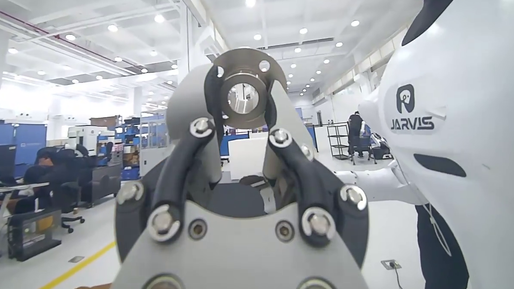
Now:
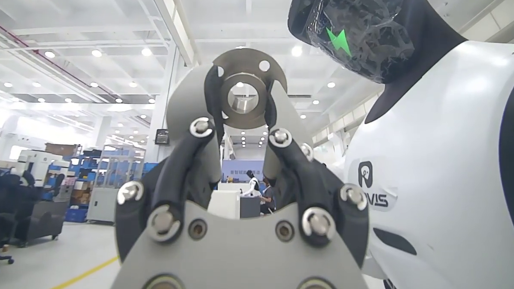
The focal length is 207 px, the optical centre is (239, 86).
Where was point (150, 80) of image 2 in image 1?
[168, 46]
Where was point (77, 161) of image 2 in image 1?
[120, 129]
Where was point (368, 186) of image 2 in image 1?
[409, 110]
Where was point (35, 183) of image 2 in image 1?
[89, 153]
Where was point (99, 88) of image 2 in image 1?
[124, 61]
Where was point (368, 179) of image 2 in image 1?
[409, 103]
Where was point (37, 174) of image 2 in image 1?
[88, 145]
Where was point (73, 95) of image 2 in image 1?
[102, 71]
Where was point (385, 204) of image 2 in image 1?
[430, 126]
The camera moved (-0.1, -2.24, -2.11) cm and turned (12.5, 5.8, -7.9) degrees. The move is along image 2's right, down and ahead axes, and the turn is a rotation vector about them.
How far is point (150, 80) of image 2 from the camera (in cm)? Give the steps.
Same point in image 1: (168, 46)
Lens distortion: small
With the camera's turn undone = (168, 46) rotated by (-12.5, -5.8, 7.9) degrees = (149, 80)
Shift in x = 149 - 150 = -1 px, too small to triangulate
Depth ≈ 1012.1 cm
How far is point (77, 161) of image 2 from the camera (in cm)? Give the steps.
Same point in image 1: (120, 129)
Lens distortion: too large to triangulate
Depth ≈ 609.9 cm
